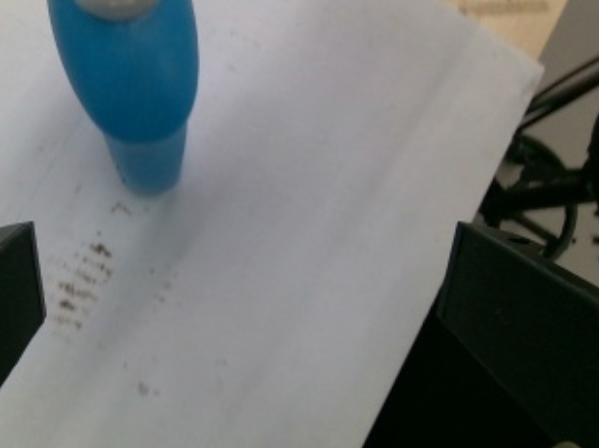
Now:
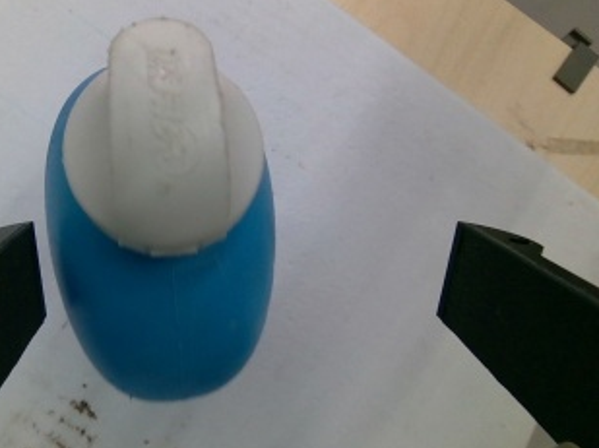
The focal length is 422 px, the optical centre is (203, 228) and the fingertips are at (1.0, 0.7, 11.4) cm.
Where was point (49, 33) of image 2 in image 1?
out of view
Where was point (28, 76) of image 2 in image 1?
out of view
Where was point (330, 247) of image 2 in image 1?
[287, 110]
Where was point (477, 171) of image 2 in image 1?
[412, 36]
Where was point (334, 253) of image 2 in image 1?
[290, 114]
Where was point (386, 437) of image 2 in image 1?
[345, 254]
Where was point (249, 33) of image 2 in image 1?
out of view
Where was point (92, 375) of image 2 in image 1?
[104, 222]
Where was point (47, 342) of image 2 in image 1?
[67, 202]
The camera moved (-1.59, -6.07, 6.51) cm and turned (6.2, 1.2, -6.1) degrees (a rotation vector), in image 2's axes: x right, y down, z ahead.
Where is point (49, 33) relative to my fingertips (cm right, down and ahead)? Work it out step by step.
In image 1: out of view, so can't triangulate
Estimated depth ≈ 27.0 cm
Right of the camera ≈ -10.0 cm
Down from the camera ≈ -12.6 cm
From the fingertips = (right, down, depth) - fingertips = (-10.0, -12.6, 27.0) - (1.0, 0.7, 11.4) = (-11.0, -13.3, 15.6) cm
Is that point where the fingertips would close? no
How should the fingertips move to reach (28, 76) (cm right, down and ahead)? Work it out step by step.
In image 1: out of view, so can't triangulate
Estimated depth ≈ 26.3 cm
Right of the camera ≈ -11.0 cm
Down from the camera ≈ -9.6 cm
From the fingertips = (right, down, depth) - fingertips = (-11.0, -9.6, 26.3) - (1.0, 0.7, 11.4) = (-12.0, -10.3, 14.9) cm
Is that point where the fingertips would close? no
